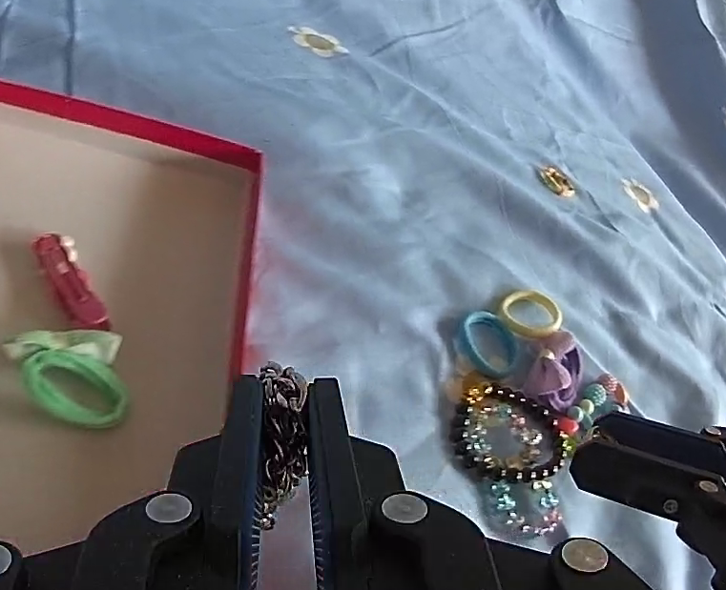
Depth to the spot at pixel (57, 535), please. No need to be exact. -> 18 cm
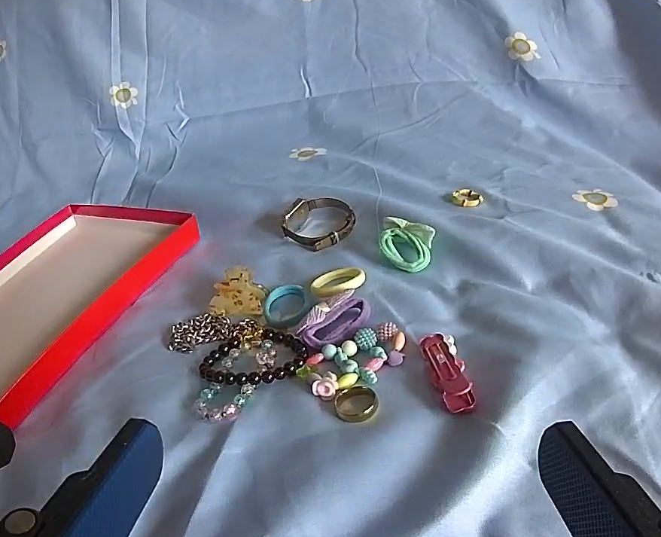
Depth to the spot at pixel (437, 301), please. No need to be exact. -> 31 cm
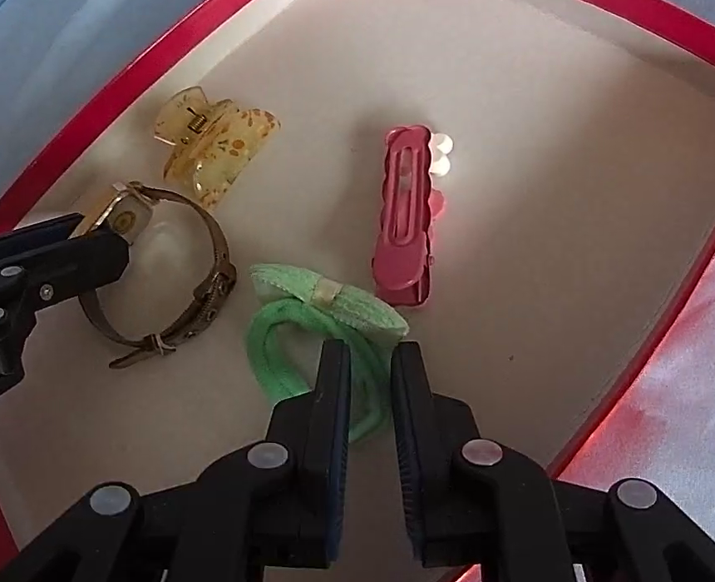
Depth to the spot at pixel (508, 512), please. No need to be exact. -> 7 cm
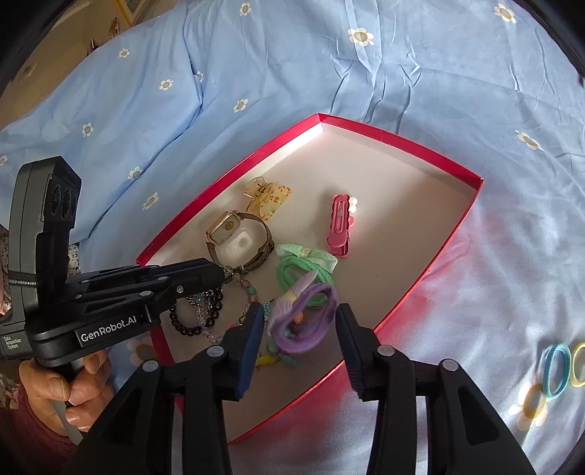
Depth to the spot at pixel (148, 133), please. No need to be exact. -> 49 cm
